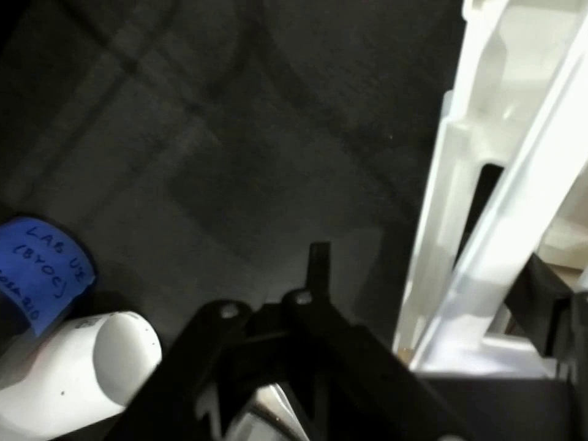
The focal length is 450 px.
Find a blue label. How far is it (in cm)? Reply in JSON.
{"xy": [24, 258], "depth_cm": 22.8}
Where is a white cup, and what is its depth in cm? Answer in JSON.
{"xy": [76, 383], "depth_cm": 23.2}
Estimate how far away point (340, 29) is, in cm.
17.6
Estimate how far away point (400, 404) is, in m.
0.076
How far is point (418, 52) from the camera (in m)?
0.175
